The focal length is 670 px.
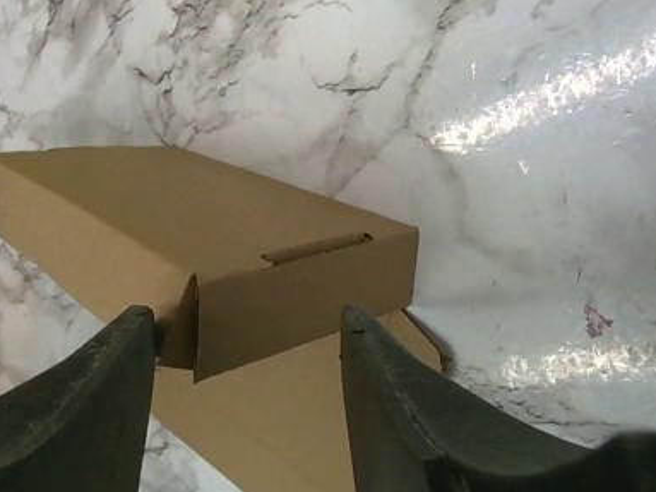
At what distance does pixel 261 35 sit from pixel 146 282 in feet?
0.38

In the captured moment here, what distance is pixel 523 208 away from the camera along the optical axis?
0.18 metres

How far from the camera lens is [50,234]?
0.628ft

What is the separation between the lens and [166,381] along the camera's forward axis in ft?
1.06

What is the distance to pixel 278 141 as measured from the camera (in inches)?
9.42

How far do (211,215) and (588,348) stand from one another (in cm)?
10.6

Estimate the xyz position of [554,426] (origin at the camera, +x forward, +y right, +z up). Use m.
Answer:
(0.188, 0.061, -0.049)

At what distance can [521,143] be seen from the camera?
0.18m

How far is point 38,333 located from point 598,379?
37.2cm

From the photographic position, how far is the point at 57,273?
0.624ft

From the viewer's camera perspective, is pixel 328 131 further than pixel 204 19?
No

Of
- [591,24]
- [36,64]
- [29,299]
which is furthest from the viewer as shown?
[29,299]

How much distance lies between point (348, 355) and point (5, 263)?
0.40 metres

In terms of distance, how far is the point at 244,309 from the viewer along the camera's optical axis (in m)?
0.16

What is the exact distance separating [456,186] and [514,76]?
3.4cm

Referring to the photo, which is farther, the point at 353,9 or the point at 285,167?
the point at 285,167

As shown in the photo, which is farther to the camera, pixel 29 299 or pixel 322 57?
pixel 29 299

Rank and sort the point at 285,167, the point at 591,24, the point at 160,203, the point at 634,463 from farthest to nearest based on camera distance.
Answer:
the point at 285,167 → the point at 160,203 → the point at 591,24 → the point at 634,463

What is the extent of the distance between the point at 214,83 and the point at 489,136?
11.9cm

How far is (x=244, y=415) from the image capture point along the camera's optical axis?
286 millimetres

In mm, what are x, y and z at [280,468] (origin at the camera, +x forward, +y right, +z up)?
(276, -20, -91)

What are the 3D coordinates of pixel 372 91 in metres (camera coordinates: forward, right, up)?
(0.206, 0.013, 0.047)

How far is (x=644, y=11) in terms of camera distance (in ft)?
0.50
